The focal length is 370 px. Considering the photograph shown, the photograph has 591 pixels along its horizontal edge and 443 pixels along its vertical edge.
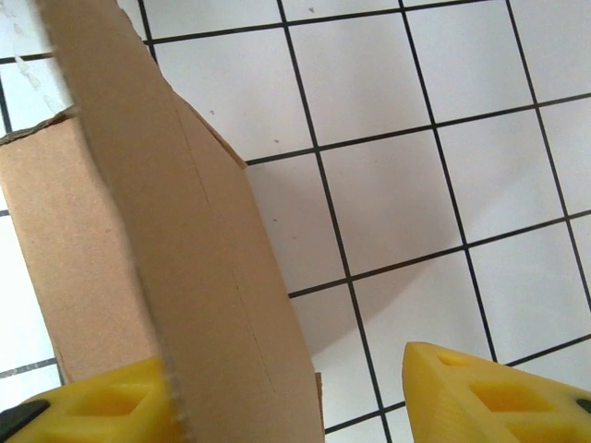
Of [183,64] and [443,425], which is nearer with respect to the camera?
[443,425]

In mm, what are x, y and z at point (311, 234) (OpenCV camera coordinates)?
(12, 7, 268)

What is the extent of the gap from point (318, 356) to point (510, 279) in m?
0.169

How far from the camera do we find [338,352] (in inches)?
10.41

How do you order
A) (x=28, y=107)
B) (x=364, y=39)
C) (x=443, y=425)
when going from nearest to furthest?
(x=443, y=425)
(x=28, y=107)
(x=364, y=39)

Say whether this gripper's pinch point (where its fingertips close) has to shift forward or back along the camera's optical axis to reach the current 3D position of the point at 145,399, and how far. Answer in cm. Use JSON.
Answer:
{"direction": "back", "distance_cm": 2.9}

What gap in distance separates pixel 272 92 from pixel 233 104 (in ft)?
0.102

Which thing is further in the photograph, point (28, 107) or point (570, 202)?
point (570, 202)

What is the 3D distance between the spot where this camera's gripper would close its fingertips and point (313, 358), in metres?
0.178

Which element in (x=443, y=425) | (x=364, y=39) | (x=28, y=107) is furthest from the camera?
(x=364, y=39)

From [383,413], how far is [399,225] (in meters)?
0.140

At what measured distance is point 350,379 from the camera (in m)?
0.265

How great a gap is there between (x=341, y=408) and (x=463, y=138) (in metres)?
0.230

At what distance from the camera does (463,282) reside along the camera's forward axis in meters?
0.286

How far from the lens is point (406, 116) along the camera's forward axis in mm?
288

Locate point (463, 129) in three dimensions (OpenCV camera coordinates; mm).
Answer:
(137, -78, 296)

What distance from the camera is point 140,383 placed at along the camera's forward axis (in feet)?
0.228

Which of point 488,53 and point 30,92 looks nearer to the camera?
point 30,92

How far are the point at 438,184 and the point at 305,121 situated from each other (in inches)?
4.58

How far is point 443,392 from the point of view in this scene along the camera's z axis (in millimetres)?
66

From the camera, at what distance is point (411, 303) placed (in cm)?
27.7

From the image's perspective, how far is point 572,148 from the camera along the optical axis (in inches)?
12.34

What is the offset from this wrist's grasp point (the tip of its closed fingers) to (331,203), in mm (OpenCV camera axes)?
(25, -51, 179)

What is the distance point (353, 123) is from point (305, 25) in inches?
3.32

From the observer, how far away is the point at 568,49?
32.0 cm

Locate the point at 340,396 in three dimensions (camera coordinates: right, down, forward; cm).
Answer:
(3.3, 12.4, 26.2)

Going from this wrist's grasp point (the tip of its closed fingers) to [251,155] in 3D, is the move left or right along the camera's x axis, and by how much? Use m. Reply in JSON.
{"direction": "left", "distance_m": 0.034}
